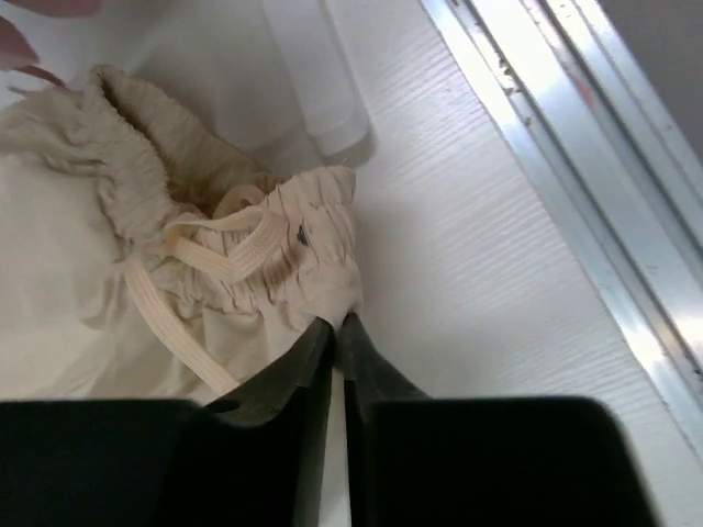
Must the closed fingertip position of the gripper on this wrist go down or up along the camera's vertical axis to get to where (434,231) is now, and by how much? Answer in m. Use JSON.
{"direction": "up", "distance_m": 0.038}

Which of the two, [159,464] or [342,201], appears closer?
[159,464]

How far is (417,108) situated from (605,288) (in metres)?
0.13

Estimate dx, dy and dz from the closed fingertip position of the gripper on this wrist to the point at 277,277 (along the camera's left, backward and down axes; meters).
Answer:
(0.023, -0.013, -0.015)

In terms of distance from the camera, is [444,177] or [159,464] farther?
[444,177]

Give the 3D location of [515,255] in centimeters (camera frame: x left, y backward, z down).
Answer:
(-8.4, -22.6, -0.6)

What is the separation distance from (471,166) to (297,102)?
10.6cm

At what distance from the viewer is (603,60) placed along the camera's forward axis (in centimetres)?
20.9

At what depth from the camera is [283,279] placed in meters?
0.16

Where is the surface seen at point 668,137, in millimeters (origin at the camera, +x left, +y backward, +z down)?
(-152, -208, -62)

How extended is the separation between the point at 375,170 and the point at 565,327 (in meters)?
0.13

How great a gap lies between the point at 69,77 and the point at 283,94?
0.16 meters

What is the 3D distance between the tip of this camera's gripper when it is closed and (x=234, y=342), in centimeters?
5.3

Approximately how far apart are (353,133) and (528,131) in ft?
0.30

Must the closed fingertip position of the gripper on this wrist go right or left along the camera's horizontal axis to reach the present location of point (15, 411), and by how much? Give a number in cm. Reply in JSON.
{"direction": "left", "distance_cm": 2.1}

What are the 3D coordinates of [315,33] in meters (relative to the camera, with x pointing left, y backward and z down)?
(0.020, -0.233, -0.126)

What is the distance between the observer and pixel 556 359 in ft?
0.74

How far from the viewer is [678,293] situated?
0.704 ft

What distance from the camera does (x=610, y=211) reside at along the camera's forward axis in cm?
21.6

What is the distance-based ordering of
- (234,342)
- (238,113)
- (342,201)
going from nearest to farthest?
(342,201)
(234,342)
(238,113)

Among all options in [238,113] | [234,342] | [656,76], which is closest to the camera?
[234,342]

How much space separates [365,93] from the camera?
0.774 ft

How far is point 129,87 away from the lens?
0.734 feet

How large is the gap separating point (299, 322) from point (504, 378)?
13.3 cm

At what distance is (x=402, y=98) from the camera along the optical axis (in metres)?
0.23

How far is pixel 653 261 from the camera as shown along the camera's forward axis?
21.4cm
